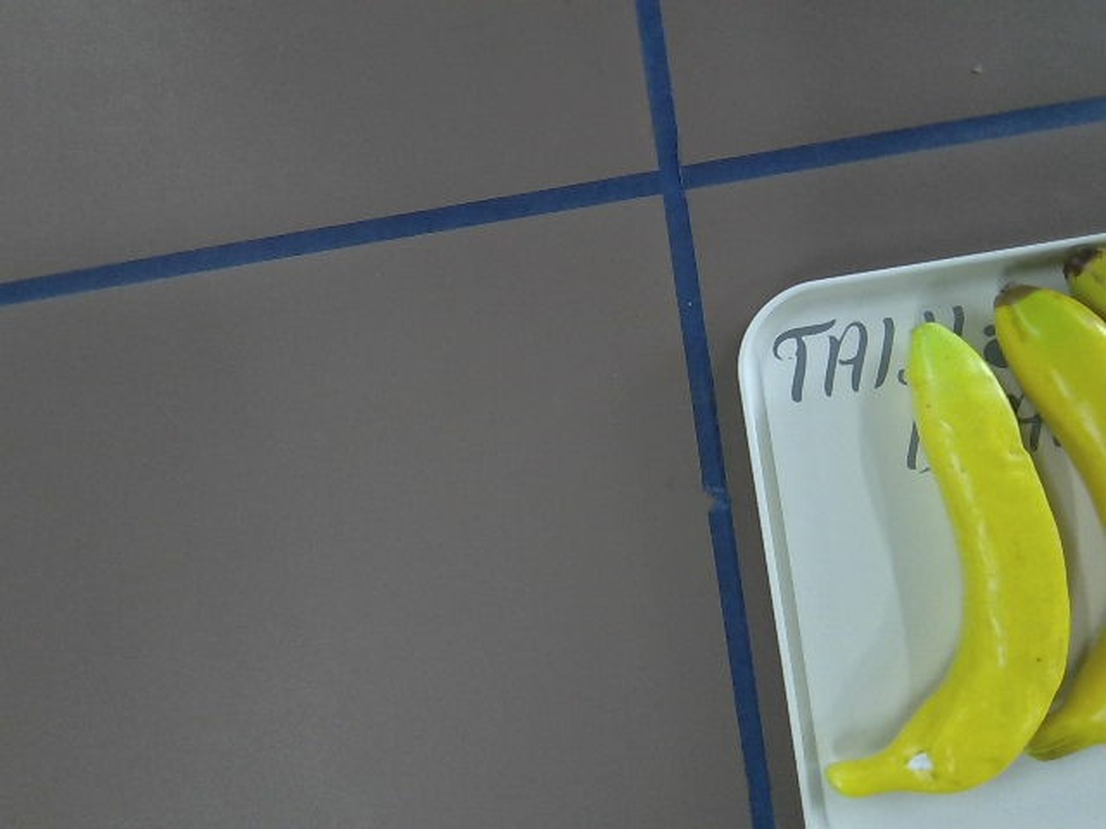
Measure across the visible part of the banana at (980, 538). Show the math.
Actual size ≈ 16.0 cm
Opposite edges: (931, 792), (1008, 400)
Apparent size = √((1008 - 931)² + (792 - 400)²) = 399 px
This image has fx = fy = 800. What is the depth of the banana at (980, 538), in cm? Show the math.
Distance = focal length · actual size / apparent size = 800 · 16.0 / 399 = 32.1 cm
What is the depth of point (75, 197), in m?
0.354
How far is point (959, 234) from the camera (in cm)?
33.1
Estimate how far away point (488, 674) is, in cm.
35.9
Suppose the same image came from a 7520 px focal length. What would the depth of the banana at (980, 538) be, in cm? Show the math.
Distance = focal length · actual size / apparent size = 7520 · 16.0 / 399 = 301.6 cm
